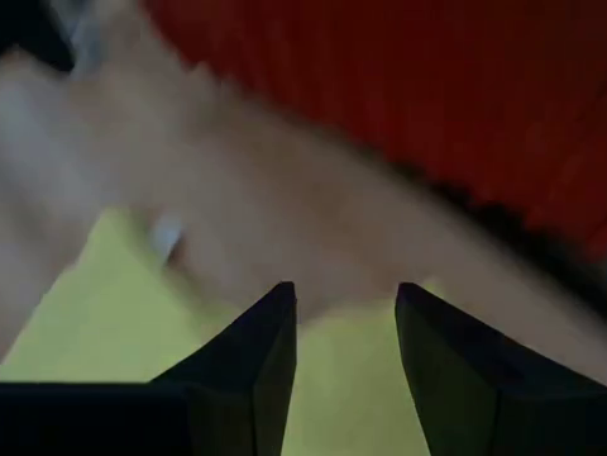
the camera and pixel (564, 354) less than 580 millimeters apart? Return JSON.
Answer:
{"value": true}
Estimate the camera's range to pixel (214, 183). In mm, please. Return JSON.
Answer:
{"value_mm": 346}
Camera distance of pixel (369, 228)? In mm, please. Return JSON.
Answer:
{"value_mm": 303}
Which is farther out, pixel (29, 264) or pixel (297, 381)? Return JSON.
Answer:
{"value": "pixel (29, 264)"}
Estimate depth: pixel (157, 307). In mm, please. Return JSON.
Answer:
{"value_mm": 307}
